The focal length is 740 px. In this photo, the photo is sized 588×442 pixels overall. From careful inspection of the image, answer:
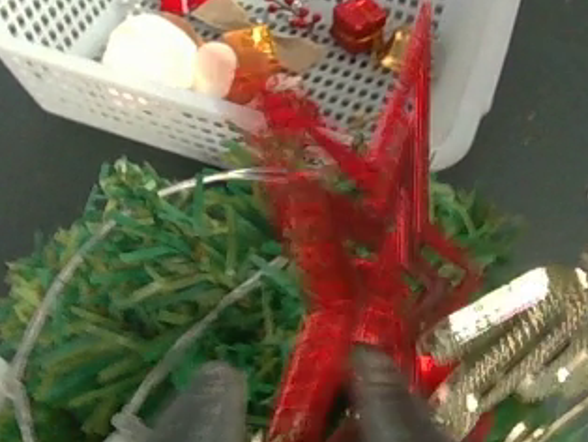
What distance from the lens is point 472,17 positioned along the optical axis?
54.2 cm

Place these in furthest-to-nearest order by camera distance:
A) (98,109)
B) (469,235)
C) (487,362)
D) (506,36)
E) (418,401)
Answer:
(98,109) > (506,36) > (469,235) > (487,362) > (418,401)

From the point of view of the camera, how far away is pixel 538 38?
0.63m

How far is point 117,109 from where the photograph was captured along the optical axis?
1.595ft

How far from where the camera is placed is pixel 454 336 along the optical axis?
0.418 feet

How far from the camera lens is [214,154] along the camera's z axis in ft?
1.63

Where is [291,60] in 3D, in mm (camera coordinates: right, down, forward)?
(-2, -127, 574)

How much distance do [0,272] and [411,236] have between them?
1.332ft

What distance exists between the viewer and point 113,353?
18.0cm

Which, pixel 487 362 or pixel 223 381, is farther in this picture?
pixel 487 362

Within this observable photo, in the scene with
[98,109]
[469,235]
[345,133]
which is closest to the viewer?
[469,235]

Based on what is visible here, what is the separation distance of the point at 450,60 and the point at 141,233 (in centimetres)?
44.0

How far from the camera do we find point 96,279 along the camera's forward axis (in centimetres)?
17.5

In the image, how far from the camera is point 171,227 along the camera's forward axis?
0.17 meters

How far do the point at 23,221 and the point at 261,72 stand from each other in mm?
193

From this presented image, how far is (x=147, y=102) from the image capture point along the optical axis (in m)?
0.46

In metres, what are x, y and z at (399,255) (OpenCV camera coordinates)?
(0.016, 0.005, 0.113)

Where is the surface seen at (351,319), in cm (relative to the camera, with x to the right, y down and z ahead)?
(0.8, 1.3, 10.1)

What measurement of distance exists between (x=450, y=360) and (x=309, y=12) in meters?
0.53

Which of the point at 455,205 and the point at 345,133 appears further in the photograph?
the point at 345,133

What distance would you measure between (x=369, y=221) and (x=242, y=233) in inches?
3.26

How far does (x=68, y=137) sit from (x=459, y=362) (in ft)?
1.50

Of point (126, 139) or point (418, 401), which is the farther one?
point (126, 139)
